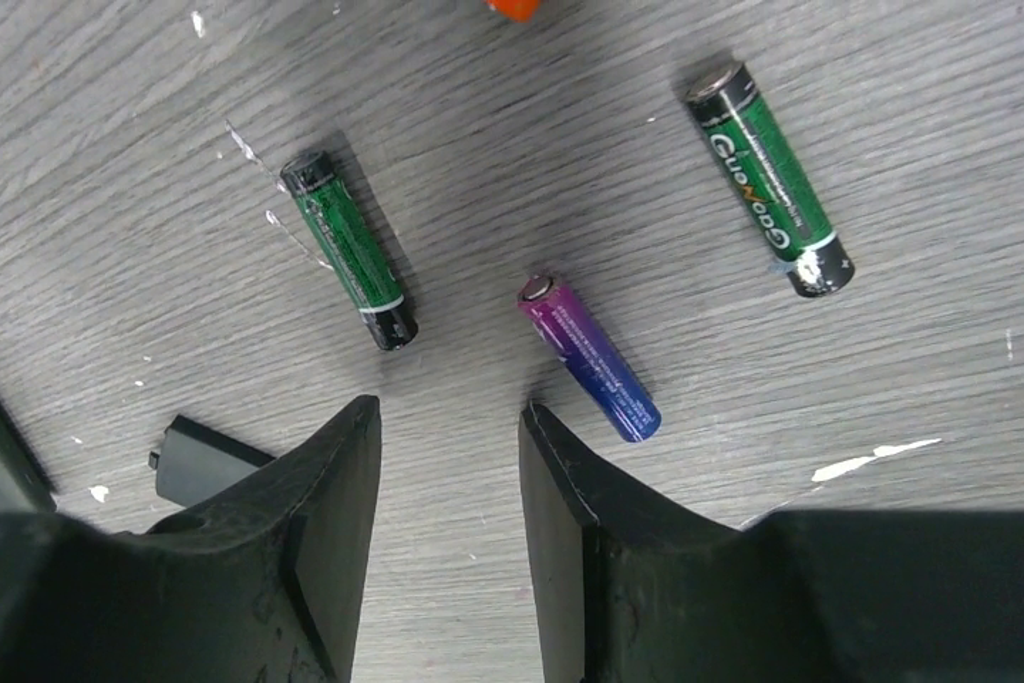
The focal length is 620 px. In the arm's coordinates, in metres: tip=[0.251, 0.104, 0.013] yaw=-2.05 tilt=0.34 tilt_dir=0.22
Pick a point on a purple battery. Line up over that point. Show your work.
Purple battery: pixel (565, 323)
Spot straight below the gripper: (452, 401)
Offset right in the image ≈ 0.025 m
Offset up in the image ≈ 0.031 m
Image right, in the arm's axes = (cos(yaw), sin(yaw)) = (cos(-2.05), sin(-2.05)) = (-0.461, -0.887)
Image up, in the arm's axes = (-sin(yaw), cos(yaw)) = (0.887, -0.461)
Move = offset right × image right + offset up × image up = 0.025 × (-0.461, -0.887) + 0.031 × (0.887, -0.461) = (0.016, -0.036) m
Goal = tip + move = (0.251, 0.104) + (0.016, -0.036) = (0.267, 0.068) m
Distance to move = √(0.016² + (-0.036)²) = 0.039 m
Lined up already (within 0.02 m)? 0.039 ≥ 0.02, so no
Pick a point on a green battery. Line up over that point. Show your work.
Green battery: pixel (727, 106)
Spot straight below the gripper: (452, 401)
Offset right in the image ≈ 0.045 m
Offset up in the image ≈ 0.076 m
Image right, in the arm's axes = (cos(yaw), sin(yaw)) = (cos(-2.05), sin(-2.05)) = (-0.461, -0.887)
Image up, in the arm's axes = (-sin(yaw), cos(yaw)) = (0.887, -0.461)
Move = offset right × image right + offset up × image up = 0.045 × (-0.461, -0.887) + 0.076 × (0.887, -0.461) = (0.047, -0.075) m
Goal = tip + move = (0.251, 0.104) + (0.047, -0.075) = (0.298, 0.029) m
Distance to move = √(0.047² + (-0.075)²) = 0.089 m
Lined up already (within 0.02 m)? 0.089 ≥ 0.02, so no
